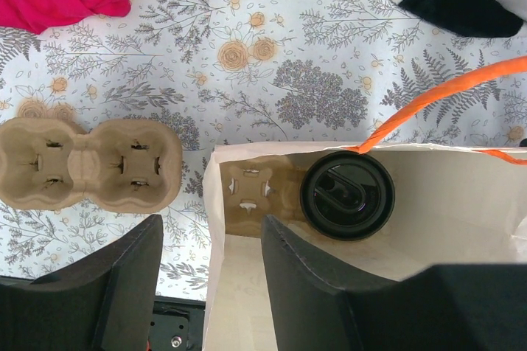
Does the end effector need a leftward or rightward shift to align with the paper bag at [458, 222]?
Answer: right
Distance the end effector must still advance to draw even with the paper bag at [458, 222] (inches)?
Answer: 2.1in
